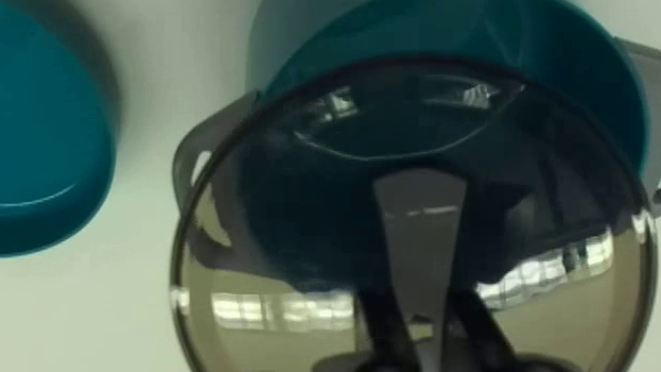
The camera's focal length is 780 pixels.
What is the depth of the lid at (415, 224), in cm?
17.4
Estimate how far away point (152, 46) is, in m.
0.28
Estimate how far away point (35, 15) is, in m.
0.25
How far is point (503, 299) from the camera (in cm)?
17.8
